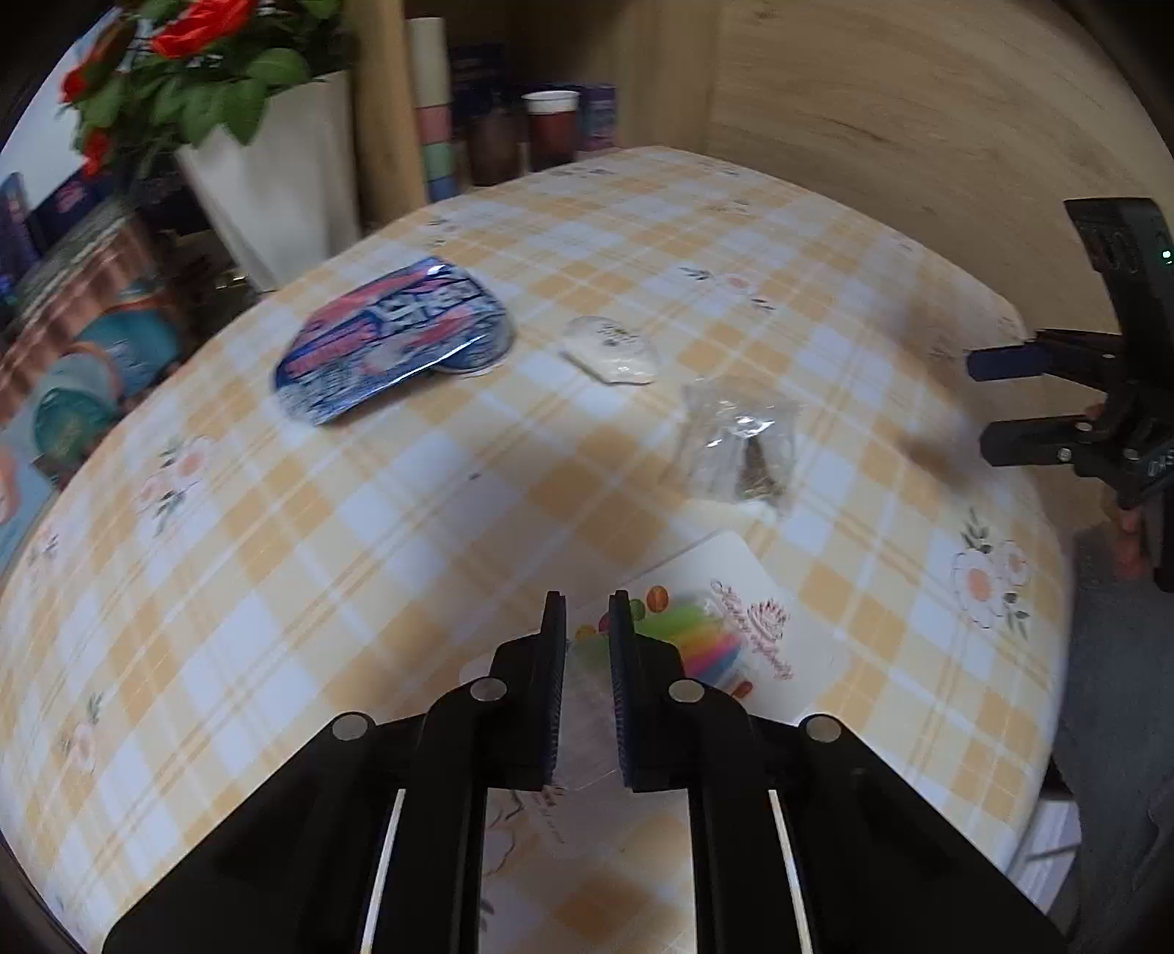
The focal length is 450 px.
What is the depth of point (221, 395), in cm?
21.0
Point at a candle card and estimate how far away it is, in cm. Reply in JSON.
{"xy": [723, 639], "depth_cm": 13.9}
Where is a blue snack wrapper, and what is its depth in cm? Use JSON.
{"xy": [397, 338], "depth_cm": 19.2}
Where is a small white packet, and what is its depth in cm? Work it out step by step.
Location: (613, 351)
Edges: (568, 327), (655, 380)
Span in the image = sqrt((655 - 568)^2 + (380 - 327)^2) = 102 px
Physical span: about 4.8 cm
Distance = focal length * physical span / span in the image = 450 * 4.8 / 102 = 21.2 cm
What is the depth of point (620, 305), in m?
0.24
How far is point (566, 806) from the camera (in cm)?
10.9
